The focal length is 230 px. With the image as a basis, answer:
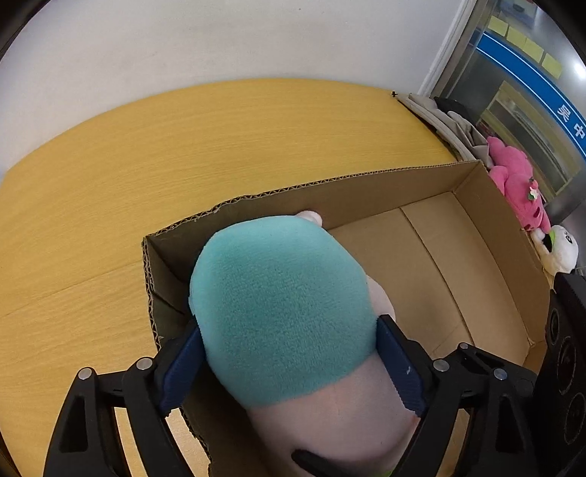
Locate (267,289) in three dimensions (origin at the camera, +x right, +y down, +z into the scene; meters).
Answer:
(-0.011, 0.022, 0.100)

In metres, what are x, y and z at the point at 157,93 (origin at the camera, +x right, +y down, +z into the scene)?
(-0.283, -0.311, 0.358)

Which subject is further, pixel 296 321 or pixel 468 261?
pixel 468 261

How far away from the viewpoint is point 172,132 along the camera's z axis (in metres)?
0.289

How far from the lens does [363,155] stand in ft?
1.099

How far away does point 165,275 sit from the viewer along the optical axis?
132 mm

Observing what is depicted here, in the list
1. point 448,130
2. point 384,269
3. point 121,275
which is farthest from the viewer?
point 448,130

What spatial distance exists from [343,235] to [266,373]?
0.170 meters

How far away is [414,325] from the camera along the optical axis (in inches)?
7.67

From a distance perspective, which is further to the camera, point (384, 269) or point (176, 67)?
point (176, 67)

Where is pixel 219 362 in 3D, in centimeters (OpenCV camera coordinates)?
(-3.5, 5.8, 9.4)

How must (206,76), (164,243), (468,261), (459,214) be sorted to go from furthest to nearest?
(206,76) → (459,214) → (468,261) → (164,243)

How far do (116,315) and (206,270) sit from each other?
5.23 inches

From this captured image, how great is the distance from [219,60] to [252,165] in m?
0.323

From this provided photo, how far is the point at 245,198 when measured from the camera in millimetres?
135

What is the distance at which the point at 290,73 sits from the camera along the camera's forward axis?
46.8 centimetres

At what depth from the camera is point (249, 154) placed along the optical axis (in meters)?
0.285

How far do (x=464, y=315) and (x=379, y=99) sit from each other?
1.832ft

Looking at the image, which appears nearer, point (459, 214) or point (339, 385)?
point (339, 385)

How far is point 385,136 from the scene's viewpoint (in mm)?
392

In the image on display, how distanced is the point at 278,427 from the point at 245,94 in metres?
0.482

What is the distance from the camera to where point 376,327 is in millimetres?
105

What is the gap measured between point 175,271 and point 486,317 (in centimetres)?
36.3
